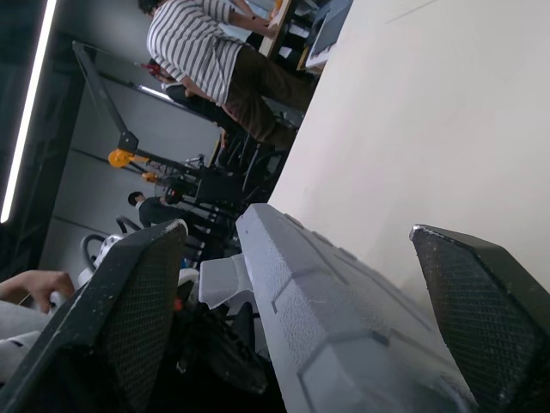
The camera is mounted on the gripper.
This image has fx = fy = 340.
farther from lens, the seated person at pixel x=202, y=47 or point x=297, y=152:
The seated person at pixel x=202, y=47
